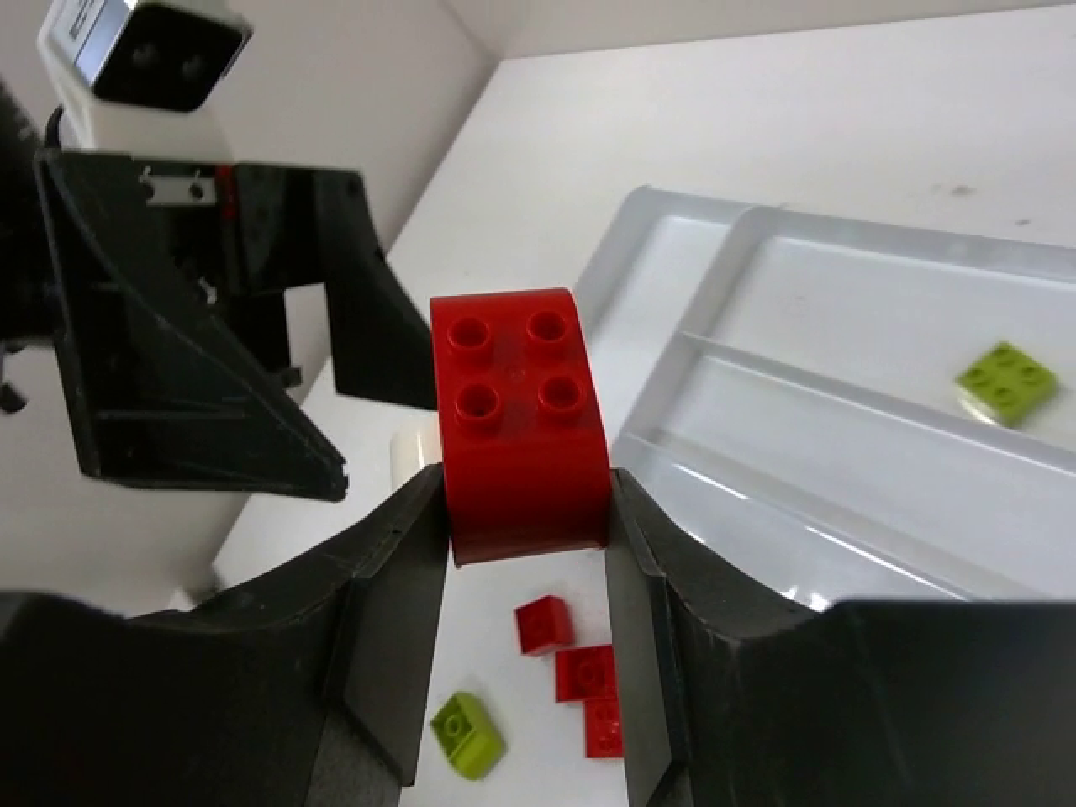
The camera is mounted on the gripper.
Which image direction, left or right, takes a centred tool toward the white plastic tray at [797, 427]? -> right
Should the photographer's focus distance for the lime green brick at [473, 743] be set nearer or farther compared with that for the red square plastic brick at [528, 488]? -> farther
If you scatter-plot the objects' pixel coordinates on matplotlib's default y-up axes without inverting them, which of the lime green brick at [473, 743] or the red square plastic brick at [528, 488] is plotted higher? -> the lime green brick
